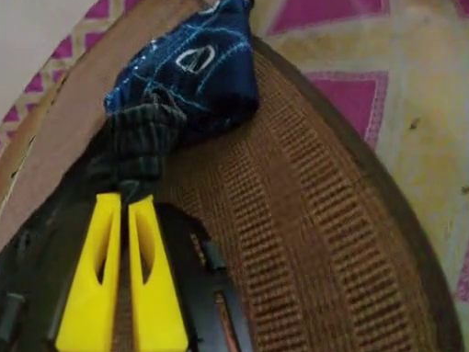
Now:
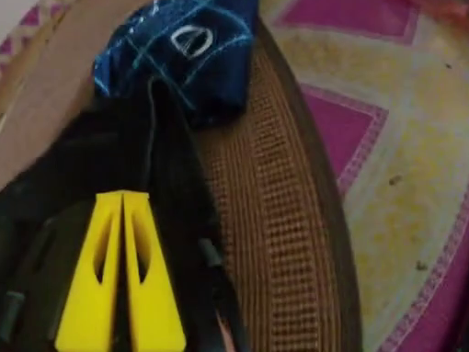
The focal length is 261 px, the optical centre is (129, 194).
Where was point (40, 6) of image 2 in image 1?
[43, 74]
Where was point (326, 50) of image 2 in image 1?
[318, 41]
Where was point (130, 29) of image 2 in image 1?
[134, 68]
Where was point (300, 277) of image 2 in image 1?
[358, 233]
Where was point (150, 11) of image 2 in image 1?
[150, 50]
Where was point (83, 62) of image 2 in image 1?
[90, 112]
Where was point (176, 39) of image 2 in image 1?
[180, 62]
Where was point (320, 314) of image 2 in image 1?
[392, 263]
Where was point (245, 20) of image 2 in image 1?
[240, 31]
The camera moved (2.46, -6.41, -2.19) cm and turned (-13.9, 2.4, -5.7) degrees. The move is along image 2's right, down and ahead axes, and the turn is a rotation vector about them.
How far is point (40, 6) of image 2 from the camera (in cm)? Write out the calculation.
Match in image 1: (43, 74)
Lens distortion: too large to triangulate
Depth ≈ 174.1 cm
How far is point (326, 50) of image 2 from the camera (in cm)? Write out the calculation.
Match in image 1: (318, 41)
Lens distortion: too large to triangulate
Depth ≈ 25.6 cm
